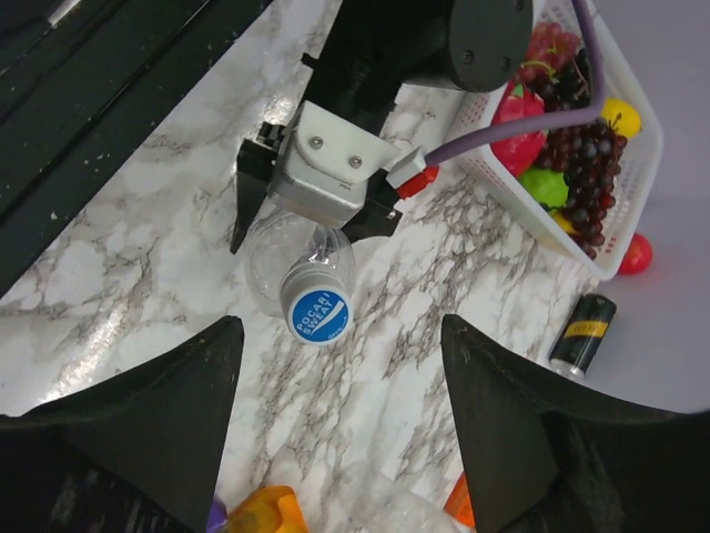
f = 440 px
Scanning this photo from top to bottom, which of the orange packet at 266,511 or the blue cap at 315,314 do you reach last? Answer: the orange packet
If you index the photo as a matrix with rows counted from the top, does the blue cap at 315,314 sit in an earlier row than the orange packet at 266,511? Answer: yes
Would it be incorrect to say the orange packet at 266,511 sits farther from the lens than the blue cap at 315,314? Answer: no
